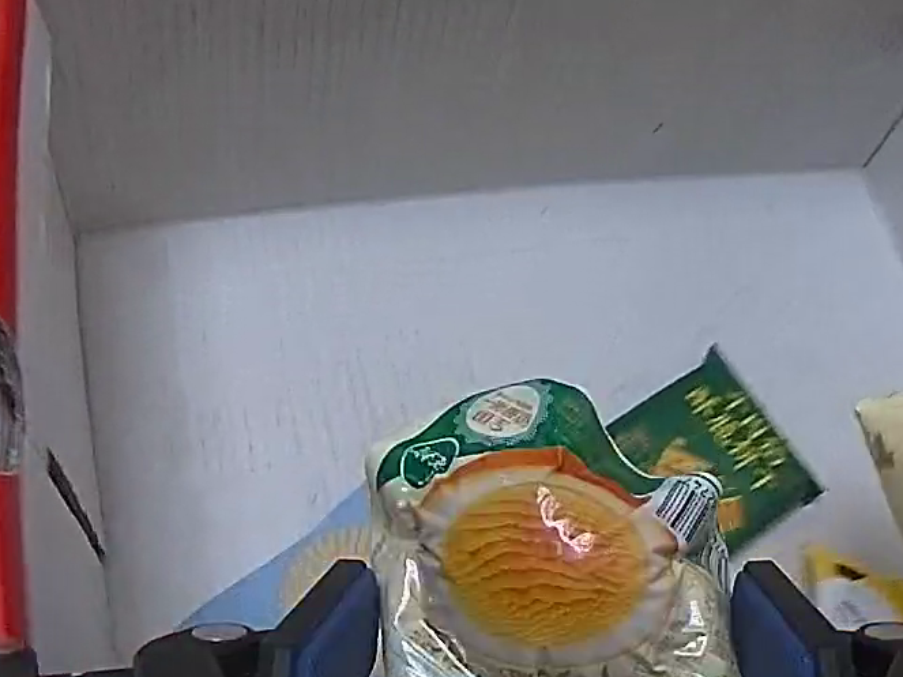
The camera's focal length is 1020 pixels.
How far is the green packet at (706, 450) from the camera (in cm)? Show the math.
Physical span ≈ 4.9 cm
Edges: (661, 390), (765, 528)
Apparent span = √((765 - 661)² + (528 - 390)²) = 173 px
Depth = focal length · physical span / apparent span = 1020 · 4.9 / 173 = 28.9 cm
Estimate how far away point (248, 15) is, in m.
0.23
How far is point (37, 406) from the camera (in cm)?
17.1
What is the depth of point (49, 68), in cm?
20.8
